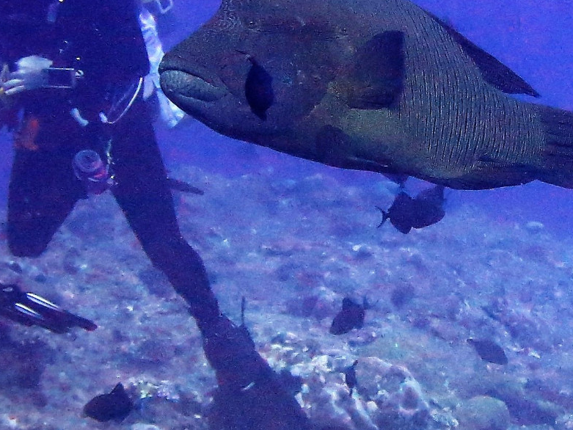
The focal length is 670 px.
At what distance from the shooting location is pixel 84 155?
601 centimetres

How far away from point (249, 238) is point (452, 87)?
1529cm

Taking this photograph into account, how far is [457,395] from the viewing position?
965cm

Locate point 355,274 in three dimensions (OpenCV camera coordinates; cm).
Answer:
(149, 120, 1501)

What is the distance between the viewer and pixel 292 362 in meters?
8.43

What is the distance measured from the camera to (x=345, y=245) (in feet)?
56.5

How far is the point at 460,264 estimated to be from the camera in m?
18.5

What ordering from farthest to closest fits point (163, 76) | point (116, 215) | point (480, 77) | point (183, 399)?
1. point (116, 215)
2. point (183, 399)
3. point (480, 77)
4. point (163, 76)

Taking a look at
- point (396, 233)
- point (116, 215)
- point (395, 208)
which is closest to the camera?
point (395, 208)

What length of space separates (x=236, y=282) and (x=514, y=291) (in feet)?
25.9

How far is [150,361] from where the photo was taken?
893 centimetres

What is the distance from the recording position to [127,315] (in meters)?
10.5

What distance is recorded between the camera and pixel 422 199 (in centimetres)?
564

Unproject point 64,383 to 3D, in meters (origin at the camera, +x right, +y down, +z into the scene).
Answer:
(-2.41, 1.77, 7.44)

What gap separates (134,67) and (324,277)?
8978 millimetres

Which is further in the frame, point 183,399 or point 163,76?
point 183,399

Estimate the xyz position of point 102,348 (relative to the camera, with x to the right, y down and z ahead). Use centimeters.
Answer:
(-239, 167, 884)

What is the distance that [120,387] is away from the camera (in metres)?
5.11

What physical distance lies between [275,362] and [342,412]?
6.28 feet

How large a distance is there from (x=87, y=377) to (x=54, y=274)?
449cm

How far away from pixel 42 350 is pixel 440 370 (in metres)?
5.69

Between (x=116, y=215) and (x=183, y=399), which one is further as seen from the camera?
(x=116, y=215)
